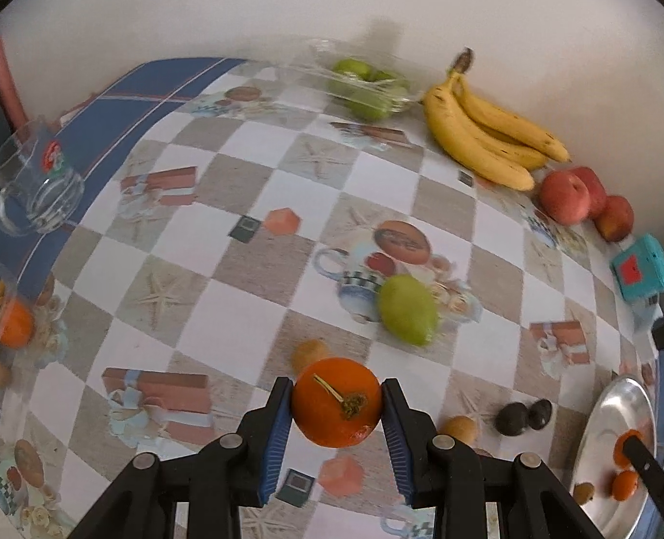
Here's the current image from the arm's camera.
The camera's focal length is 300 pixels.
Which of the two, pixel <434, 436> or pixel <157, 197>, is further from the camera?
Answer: pixel <157, 197>
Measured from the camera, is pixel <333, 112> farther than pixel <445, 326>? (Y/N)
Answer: Y
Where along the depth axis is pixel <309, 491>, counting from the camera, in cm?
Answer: 15.3
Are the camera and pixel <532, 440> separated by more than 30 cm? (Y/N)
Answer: N
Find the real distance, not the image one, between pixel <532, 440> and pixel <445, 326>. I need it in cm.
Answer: 13.6
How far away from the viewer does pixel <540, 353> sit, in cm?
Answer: 22.0
